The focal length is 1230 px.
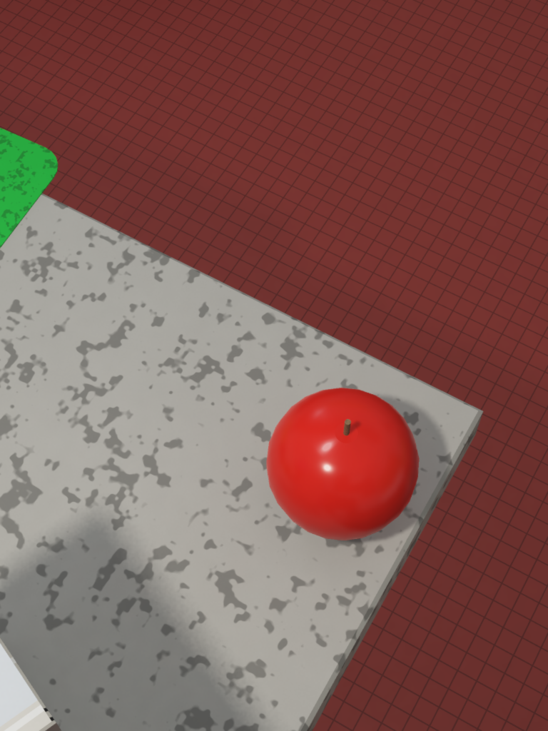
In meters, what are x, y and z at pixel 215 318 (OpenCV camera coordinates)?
(-0.028, -0.023, 0.595)

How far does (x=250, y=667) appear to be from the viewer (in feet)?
1.682

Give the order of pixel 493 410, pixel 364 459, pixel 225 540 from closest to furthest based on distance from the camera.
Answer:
pixel 364 459 → pixel 225 540 → pixel 493 410

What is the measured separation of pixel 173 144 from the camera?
1847 mm

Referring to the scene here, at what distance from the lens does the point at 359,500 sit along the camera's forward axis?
496mm

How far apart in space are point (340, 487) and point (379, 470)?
18 millimetres

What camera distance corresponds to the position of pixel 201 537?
541 mm

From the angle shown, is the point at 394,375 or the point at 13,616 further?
the point at 394,375

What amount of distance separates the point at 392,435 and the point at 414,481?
25mm

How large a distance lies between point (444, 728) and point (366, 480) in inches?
40.24

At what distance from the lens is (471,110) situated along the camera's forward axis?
1.881m

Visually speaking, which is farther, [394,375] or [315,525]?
[394,375]

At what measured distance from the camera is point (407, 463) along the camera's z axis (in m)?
0.506

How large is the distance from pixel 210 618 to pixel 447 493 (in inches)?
42.60

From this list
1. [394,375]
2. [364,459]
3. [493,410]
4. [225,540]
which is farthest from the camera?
[493,410]

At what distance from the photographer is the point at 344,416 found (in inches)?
19.82

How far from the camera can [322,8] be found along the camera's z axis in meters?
1.983

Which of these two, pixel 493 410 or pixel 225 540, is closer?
pixel 225 540

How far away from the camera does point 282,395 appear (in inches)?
22.63

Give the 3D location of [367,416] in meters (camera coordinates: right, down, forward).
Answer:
(0.039, 0.021, 0.504)

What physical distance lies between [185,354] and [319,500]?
0.401ft

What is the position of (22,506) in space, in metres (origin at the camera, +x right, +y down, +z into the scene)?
(-0.112, 0.063, 0.547)

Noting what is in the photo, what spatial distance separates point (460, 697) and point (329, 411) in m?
1.033
